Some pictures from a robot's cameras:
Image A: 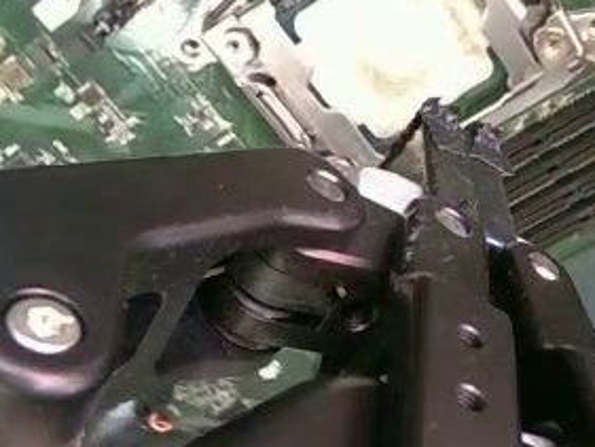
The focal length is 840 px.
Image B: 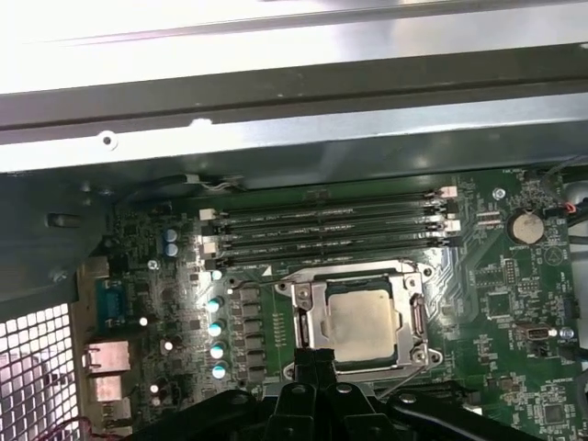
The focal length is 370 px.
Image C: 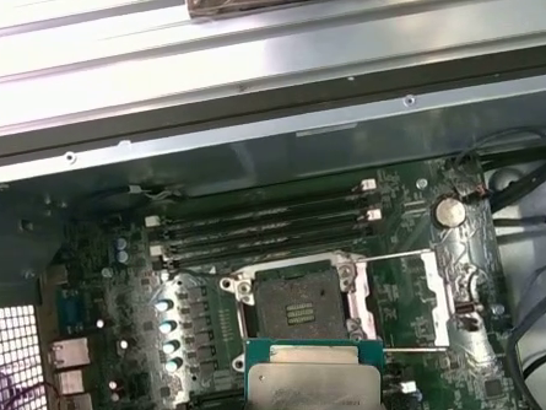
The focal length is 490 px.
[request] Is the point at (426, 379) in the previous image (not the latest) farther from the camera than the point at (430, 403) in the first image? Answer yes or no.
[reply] yes
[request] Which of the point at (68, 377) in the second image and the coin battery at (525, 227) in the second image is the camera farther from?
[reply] the coin battery at (525, 227) in the second image
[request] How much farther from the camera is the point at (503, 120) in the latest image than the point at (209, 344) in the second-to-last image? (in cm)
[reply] 4.1 centimetres
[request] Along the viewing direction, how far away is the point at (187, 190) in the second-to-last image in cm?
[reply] approx. 22.1 centimetres
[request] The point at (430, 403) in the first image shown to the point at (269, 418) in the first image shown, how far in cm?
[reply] approx. 1.5 centimetres
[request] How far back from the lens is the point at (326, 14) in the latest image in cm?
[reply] approx. 38.5 centimetres
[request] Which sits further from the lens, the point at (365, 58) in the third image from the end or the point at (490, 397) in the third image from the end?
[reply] the point at (365, 58) in the third image from the end
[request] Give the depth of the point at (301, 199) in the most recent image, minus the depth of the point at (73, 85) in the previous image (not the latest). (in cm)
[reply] 25.3 centimetres
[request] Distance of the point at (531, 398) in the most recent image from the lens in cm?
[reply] approx. 30.9 centimetres
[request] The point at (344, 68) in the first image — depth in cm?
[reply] approx. 22.1 centimetres
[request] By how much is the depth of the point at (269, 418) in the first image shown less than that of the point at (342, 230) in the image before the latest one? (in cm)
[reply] 15.6 centimetres
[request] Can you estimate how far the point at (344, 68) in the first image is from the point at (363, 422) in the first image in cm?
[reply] approx. 15.2 centimetres
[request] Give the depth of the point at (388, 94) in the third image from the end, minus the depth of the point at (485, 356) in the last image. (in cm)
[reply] -9.8 centimetres
